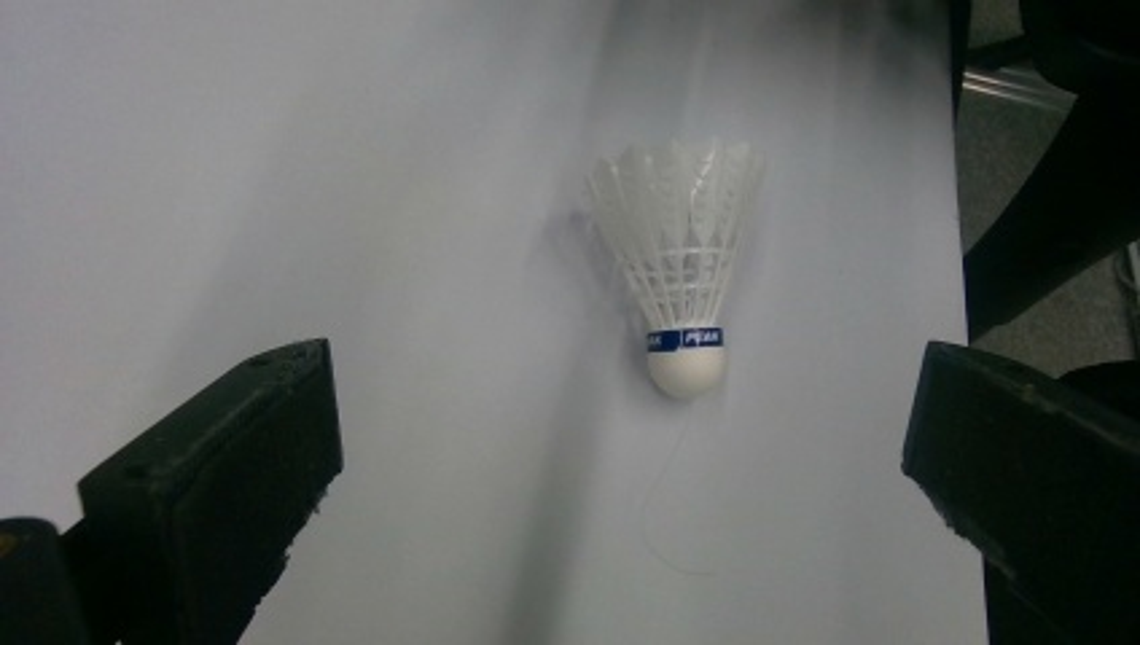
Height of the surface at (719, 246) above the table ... 4 centimeters
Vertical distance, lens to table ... 20 centimeters
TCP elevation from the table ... 9 centimeters
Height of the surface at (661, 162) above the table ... 5 centimeters
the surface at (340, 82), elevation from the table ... 0 centimeters
